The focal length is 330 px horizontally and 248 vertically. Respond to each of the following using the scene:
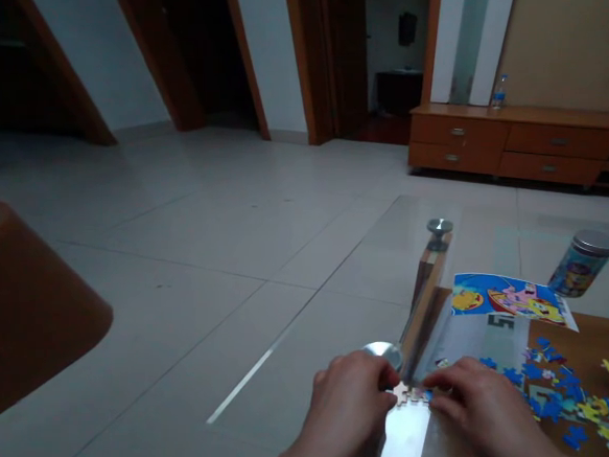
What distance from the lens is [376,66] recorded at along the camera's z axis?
267.0 centimetres

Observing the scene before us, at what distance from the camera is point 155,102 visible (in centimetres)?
263.3

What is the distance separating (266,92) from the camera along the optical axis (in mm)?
2307

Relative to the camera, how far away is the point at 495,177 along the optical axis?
5.098 ft

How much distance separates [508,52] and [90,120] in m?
2.462

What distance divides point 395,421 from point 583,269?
2.058 ft

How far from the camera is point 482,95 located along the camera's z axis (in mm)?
1601

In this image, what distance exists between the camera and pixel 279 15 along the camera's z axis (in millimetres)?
1924

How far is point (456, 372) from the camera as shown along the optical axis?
28.0 centimetres

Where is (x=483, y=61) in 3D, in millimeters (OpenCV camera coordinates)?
(893, -1141, 1480)

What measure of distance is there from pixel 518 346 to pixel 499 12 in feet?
6.347

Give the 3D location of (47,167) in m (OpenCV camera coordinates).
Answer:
(-1.242, -0.416, 2.145)

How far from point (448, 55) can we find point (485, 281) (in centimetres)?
177.8

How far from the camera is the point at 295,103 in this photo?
2285 millimetres

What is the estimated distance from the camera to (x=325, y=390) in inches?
10.79

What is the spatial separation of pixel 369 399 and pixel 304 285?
843 mm

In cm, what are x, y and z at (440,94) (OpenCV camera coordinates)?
(74.7, -100.2, 169.5)

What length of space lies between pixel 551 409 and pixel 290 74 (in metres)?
2.441
